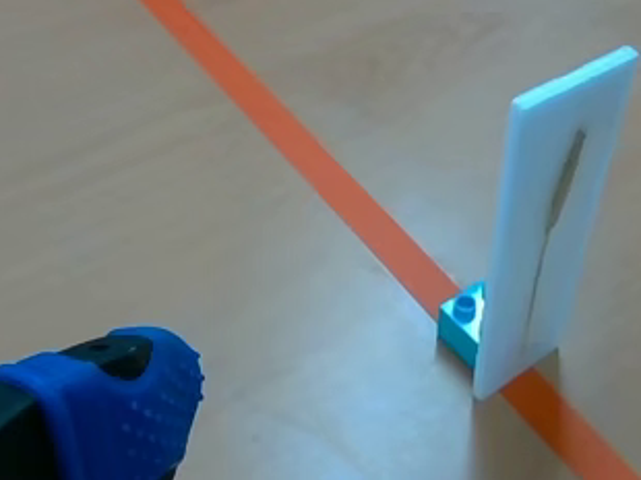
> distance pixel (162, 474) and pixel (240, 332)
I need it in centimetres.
They're about 24.7 centimetres apart.
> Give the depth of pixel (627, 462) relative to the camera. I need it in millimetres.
The camera is 299 millimetres from pixel (627, 462).
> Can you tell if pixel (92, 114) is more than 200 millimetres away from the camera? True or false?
true
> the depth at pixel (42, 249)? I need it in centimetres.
The camera is 38.7 centimetres from pixel (42, 249).
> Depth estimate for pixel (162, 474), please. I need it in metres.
Around 0.105 metres.
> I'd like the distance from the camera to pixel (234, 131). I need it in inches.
About 17.0 inches from the camera.
